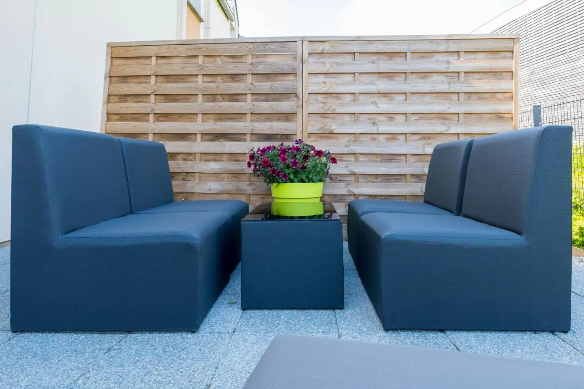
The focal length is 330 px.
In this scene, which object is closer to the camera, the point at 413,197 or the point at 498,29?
the point at 413,197

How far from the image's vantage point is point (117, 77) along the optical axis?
10.2 ft

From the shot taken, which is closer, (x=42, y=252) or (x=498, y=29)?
(x=42, y=252)

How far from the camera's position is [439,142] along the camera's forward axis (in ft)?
9.46

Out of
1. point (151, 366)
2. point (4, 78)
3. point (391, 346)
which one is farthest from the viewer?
point (4, 78)

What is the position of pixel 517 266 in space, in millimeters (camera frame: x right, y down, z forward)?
(917, 295, 1339)

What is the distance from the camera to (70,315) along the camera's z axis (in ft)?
4.44

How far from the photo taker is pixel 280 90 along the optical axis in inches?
118

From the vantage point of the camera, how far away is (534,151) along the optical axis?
1.33m

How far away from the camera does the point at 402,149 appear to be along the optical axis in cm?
291

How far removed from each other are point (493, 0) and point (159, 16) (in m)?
7.27

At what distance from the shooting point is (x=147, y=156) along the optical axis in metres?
2.41

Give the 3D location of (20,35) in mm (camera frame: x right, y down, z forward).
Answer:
(-2288, -1339, 2771)

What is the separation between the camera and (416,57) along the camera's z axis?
9.56 feet

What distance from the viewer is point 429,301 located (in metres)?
1.36

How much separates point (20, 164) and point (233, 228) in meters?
1.12

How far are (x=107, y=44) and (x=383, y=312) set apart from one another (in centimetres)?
334

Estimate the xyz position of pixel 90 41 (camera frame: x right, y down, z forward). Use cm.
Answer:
(-216, -164, 353)

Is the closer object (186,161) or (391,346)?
(391,346)

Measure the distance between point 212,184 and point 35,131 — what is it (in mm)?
1727

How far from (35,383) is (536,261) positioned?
6.06 feet

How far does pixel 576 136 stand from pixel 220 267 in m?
3.20

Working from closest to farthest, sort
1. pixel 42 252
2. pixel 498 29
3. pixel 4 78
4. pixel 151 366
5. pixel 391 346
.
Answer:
1. pixel 391 346
2. pixel 151 366
3. pixel 42 252
4. pixel 4 78
5. pixel 498 29
